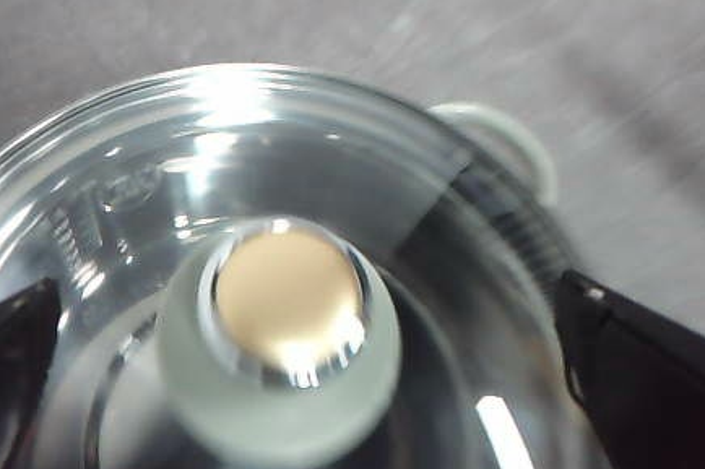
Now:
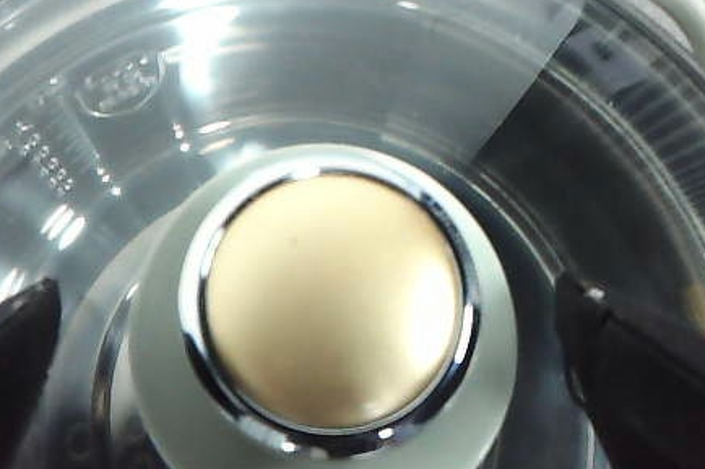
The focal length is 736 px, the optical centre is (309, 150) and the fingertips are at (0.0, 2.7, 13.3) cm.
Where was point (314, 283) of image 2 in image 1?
[280, 291]
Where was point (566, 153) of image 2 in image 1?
[464, 257]
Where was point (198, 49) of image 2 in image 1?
[187, 165]
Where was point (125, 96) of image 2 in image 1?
[130, 196]
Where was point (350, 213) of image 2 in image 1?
[301, 253]
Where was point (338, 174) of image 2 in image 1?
[295, 232]
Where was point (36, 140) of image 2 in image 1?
[66, 224]
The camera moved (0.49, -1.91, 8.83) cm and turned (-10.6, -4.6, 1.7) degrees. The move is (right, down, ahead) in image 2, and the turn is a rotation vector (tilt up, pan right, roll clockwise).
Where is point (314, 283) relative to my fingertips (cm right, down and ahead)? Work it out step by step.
Match in image 1: (280, 291)
Lens distortion: small
Corrected for the turn = (280, 291) rotated by (10.6, 4.6, -1.7) degrees = (341, 153)
Parallax in y = 153 − 283 = -130 px
Pixels from centre = 153 − 150 = 3 px
Depth = (focal length × move down − pixels from centre × move ahead) / parallax = (736 × (-1.91) − 3 × 8.83) / (-130) = (-1405.76 − 26.49) / (-130) = -1432.25 / (-130) = 11.0 cm
Right of the camera = (x − centre x) × depth / focal length = (314 − 309) × 11.0 / 736 = 0.1 cm
Down from the camera = (y − centre y) × depth / focal length = (283 − 150) × 11.0 / 736 = 2.0 cm
From the fingertips = (right, down, depth) − fingertips = (0.1, 2.0, 11.0) − (0.0, 2.7, 13.3) = (0.1, -0.7, -2.3) cm
Between the fingers? maybe
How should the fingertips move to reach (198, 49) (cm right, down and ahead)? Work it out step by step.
Match in image 1: (187, 165)
Lens distortion: small
Corrected for the turn = (187, 165) rotated by (10.6, 4.6, -1.7) degrees = (244, 31)
Parallax in x = 244 − 198 = 46 px
Pixels from centre = 244 − 309 = -65 px
Depth = (focal length × move right − pixels from centre × move ahead) / parallax = (736 × 0.49 − (-65) × 8.83) / 46 = (360.64 − (-573.95)) / 46 = 934.59 / 46 = 20.3 cm
Right of the camera = (x − centre x) × depth / focal length = (198 − 309) × 20.3 / 736 = -3.1 cm
Down from the camera = (y − centre y) × depth / focal length = (49 − 150) × 20.3 / 736 = -2.8 cm
From the fingertips = (right, down, depth) − fingertips = (-3.1, -2.8, 20.3) − (0.0, 2.7, 13.3) = (-3.1, -5.5, 7.0) cm
Between the fingers? no
